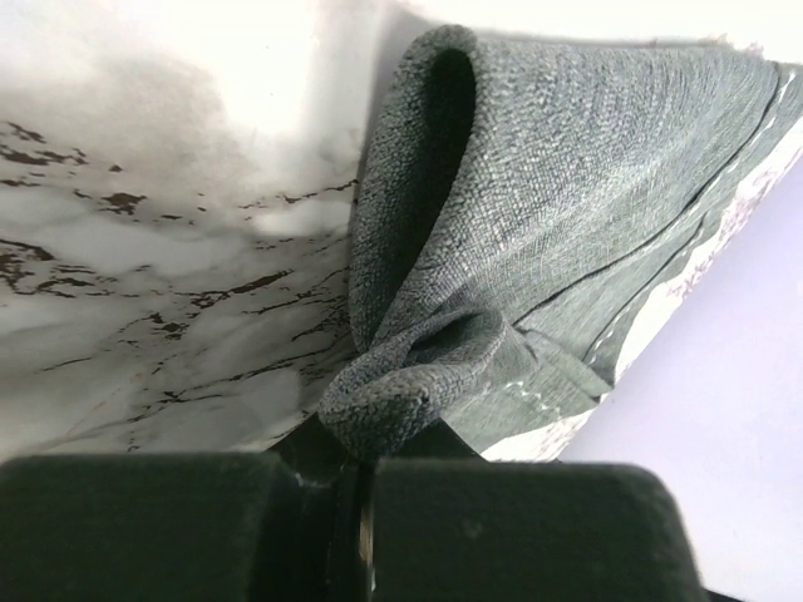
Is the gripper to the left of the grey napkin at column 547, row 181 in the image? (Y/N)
Y

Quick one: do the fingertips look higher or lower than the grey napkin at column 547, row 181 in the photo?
lower

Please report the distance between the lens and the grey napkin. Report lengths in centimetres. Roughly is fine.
10

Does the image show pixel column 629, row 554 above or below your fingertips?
below

